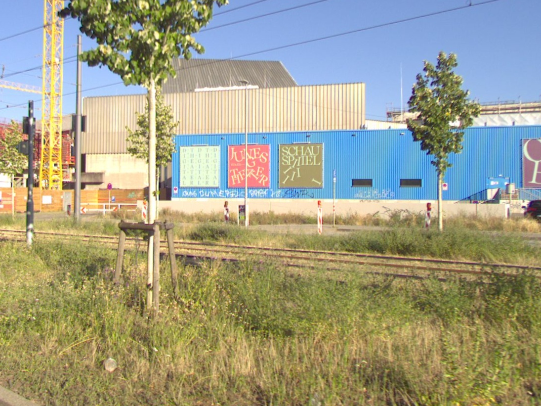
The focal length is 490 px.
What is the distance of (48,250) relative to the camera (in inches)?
390

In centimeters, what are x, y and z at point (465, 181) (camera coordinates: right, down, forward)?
(1765, -202, 4937)

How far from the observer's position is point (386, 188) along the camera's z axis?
5009cm

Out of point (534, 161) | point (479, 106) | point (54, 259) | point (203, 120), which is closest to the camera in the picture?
point (54, 259)

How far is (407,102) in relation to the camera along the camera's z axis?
1577cm

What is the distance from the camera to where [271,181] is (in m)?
51.2

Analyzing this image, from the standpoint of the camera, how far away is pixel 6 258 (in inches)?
340

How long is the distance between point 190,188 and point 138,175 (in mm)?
24331

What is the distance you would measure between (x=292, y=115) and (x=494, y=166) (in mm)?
28892

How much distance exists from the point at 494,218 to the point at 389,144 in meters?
23.0

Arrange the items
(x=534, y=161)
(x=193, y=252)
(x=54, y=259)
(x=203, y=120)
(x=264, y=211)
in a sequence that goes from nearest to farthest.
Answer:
(x=54, y=259) < (x=193, y=252) < (x=264, y=211) < (x=534, y=161) < (x=203, y=120)

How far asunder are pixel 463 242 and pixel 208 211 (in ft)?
85.3

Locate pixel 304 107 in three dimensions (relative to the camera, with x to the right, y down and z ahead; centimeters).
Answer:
(455, -1309, 7050)

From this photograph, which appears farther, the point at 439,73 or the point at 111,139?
the point at 111,139

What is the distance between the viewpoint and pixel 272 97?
233 feet

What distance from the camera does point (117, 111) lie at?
73377mm

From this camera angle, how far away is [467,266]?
38.0ft

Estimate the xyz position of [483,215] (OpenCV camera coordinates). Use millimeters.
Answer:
(11461, 614, 29560)

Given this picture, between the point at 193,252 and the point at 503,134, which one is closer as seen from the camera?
the point at 193,252

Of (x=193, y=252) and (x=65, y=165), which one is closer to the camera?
(x=193, y=252)

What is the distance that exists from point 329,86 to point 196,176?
27.3 metres

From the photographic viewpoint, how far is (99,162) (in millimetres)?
73749

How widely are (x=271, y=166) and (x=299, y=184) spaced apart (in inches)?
132
